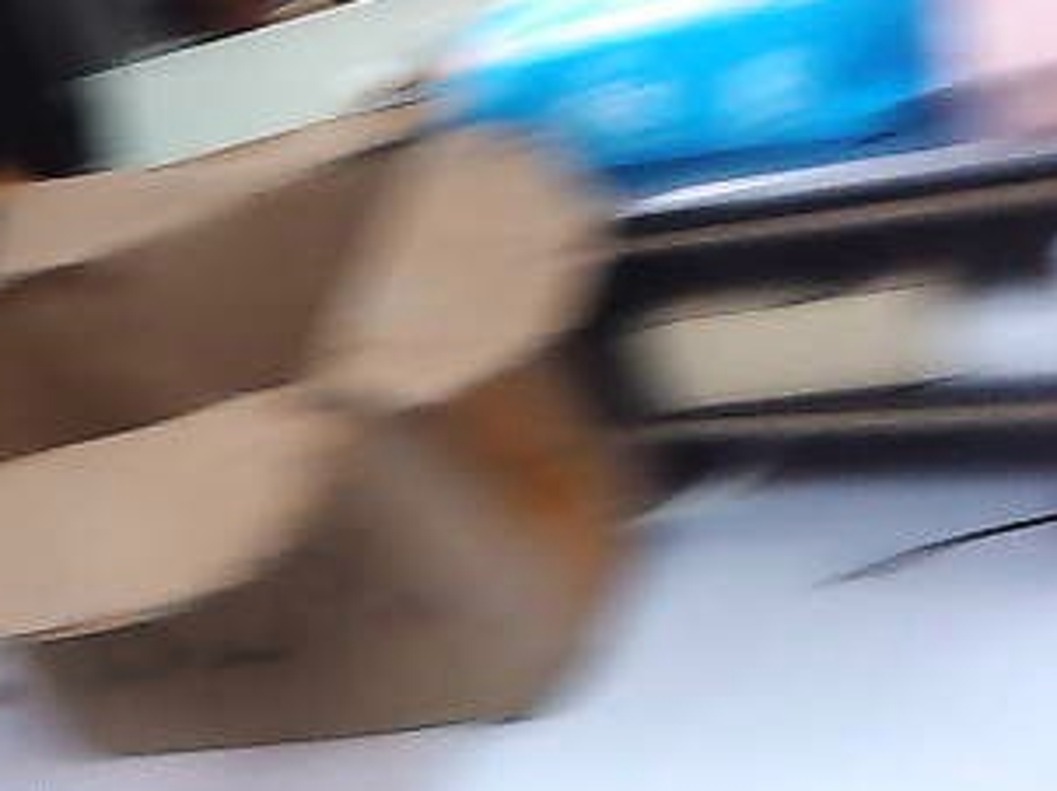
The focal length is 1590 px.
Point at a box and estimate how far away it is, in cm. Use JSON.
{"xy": [236, 435], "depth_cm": 39.6}
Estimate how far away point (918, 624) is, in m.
0.44
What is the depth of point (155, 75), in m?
0.91
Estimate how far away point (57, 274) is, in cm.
53.4
